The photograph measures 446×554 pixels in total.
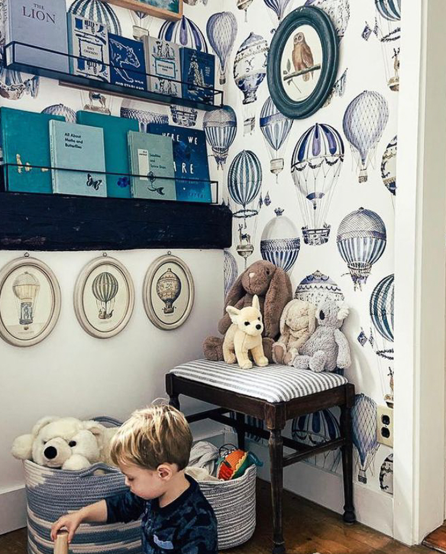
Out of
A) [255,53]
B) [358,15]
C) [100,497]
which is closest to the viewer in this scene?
[100,497]

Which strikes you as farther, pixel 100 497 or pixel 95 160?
pixel 95 160

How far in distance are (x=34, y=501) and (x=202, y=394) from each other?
0.64 m

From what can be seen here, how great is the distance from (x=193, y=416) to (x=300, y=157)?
1.05 metres

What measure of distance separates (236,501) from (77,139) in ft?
4.33

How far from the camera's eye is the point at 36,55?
77.8 inches

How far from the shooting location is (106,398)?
2.17 m

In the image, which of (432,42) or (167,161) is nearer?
(432,42)

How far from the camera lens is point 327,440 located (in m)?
2.14

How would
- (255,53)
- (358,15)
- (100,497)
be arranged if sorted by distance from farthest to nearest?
(255,53) > (358,15) > (100,497)

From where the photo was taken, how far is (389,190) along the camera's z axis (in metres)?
1.94

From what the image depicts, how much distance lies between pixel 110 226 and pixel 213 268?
0.56m

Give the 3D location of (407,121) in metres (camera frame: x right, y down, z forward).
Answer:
(0.57, -0.48, 1.85)

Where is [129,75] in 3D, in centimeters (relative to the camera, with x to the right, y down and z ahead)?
(-35, -75, 222)

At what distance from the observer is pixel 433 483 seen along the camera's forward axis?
1.93 meters

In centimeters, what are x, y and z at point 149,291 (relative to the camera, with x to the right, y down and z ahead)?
(-28, 6, 227)

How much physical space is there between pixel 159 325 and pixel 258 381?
0.57 m

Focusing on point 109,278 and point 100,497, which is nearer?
point 100,497

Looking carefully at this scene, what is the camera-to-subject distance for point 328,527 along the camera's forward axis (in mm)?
1984

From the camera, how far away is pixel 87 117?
2126mm

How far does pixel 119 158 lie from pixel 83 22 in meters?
0.49

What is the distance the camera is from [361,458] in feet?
6.69

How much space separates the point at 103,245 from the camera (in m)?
2.13
